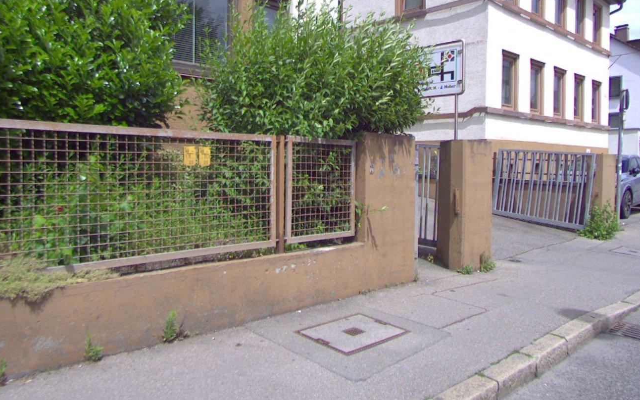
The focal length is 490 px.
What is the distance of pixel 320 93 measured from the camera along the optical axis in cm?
499

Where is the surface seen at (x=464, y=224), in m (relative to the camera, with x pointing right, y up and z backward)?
(1.82, -0.28, -6.43)

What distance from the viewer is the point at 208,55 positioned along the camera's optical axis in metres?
5.15

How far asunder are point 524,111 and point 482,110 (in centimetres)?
198

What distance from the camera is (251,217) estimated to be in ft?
15.7

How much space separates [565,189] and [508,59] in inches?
186

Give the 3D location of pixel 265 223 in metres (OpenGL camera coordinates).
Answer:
(-0.50, -0.20, -4.43)

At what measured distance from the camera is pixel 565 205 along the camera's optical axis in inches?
446

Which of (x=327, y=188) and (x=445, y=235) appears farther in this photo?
(x=445, y=235)

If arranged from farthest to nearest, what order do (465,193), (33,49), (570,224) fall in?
(570,224), (465,193), (33,49)

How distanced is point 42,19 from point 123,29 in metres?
0.68

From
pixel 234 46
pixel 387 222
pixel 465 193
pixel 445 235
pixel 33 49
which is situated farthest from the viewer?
pixel 445 235

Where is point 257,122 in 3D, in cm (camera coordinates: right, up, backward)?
(-63, 74, -480)

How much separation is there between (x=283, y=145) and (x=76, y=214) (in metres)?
2.01

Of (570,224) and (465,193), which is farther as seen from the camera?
(570,224)

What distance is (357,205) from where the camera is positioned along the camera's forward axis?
5.11m

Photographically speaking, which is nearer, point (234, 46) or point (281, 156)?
point (281, 156)

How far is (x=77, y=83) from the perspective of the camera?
158 inches

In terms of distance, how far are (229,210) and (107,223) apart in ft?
5.32

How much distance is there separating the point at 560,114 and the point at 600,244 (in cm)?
834

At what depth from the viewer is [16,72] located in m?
3.57

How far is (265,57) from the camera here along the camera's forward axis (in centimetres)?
492

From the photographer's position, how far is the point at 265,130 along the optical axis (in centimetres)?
495
